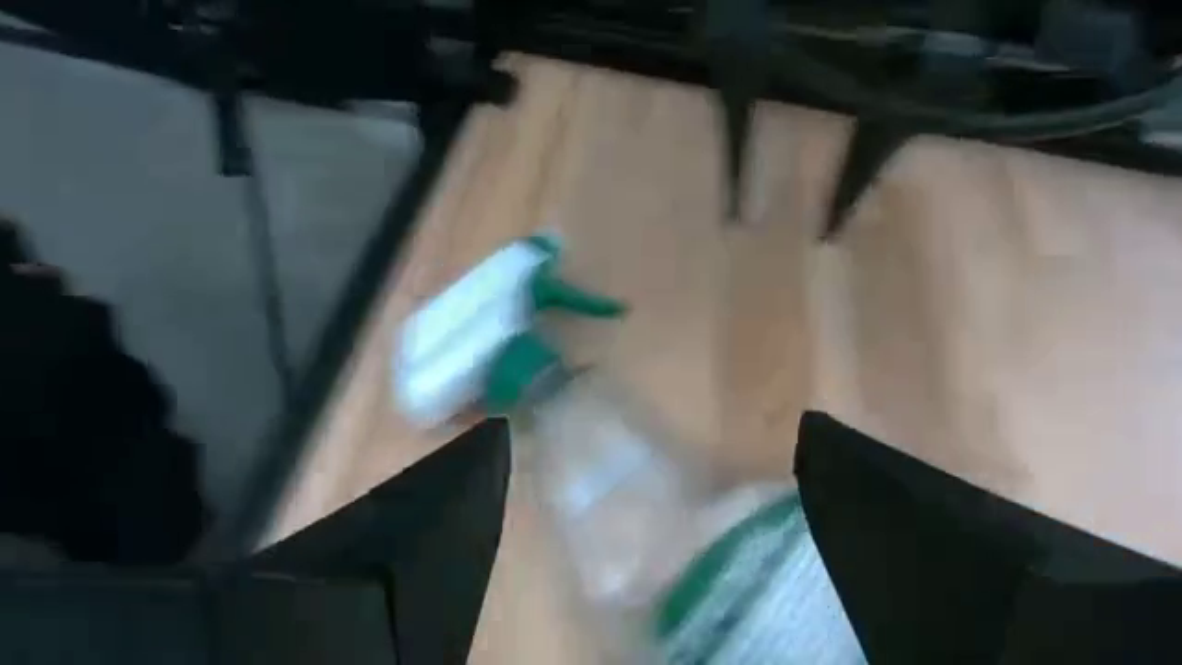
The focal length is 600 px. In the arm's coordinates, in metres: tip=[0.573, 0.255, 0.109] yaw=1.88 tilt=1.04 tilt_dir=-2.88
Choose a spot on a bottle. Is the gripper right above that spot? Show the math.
Bottle: at (610, 470)
Where the gripper would land: (597, 598)
Gap right in the image ≈ 0.005 m
Gap up in the image ≈ 0.045 m
Image right, in the arm's axes = (cos(yaw), sin(yaw)) = (cos(1.88), sin(1.88)) = (-0.304, 0.953)
Image up, in the arm's axes = (-sin(yaw), cos(yaw)) = (-0.953, -0.304)
Move = gap right × image right + gap up × image up = 0.005 × (-0.304, 0.953) + 0.045 × (-0.953, -0.304) = (-0.044, -0.009) m
Target = tip + move = (0.573, 0.255) + (-0.044, -0.009) = (0.529, 0.246) m
Length of the move = √((-0.044)² + (-0.009)²) = 0.045 m
Lined up (within 0.02 m)? 0.045 ≥ 0.02, so no
